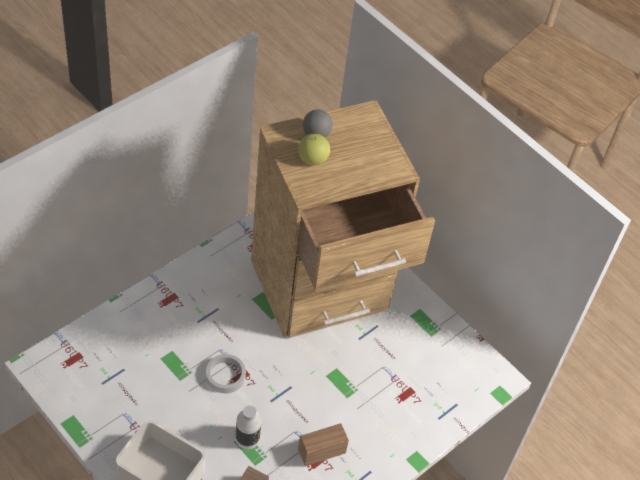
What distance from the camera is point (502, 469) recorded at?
338.0 centimetres

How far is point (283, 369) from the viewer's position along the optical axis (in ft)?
9.311

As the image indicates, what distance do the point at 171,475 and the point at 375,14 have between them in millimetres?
1160

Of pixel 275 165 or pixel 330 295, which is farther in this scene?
pixel 330 295

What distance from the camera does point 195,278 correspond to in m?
2.976

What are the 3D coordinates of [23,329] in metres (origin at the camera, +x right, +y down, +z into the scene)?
(-0.814, 0.246, 3.247)

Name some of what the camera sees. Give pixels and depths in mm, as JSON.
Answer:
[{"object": "bottle", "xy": [248, 428], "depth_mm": 2630}, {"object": "bin", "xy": [159, 456], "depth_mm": 2669}]

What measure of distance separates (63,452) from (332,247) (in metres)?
1.470

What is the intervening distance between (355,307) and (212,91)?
2.307ft

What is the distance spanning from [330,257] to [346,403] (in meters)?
0.473

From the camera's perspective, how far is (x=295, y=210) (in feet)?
8.260

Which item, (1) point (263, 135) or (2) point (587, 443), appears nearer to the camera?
(1) point (263, 135)

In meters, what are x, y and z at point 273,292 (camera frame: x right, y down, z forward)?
(-0.113, 0.128, 2.879)

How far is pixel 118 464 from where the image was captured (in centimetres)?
256.9

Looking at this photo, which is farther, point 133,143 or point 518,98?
point 518,98

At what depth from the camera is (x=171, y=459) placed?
8.750 ft

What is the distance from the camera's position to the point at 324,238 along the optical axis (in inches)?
104.63

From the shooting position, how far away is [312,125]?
256.8 cm
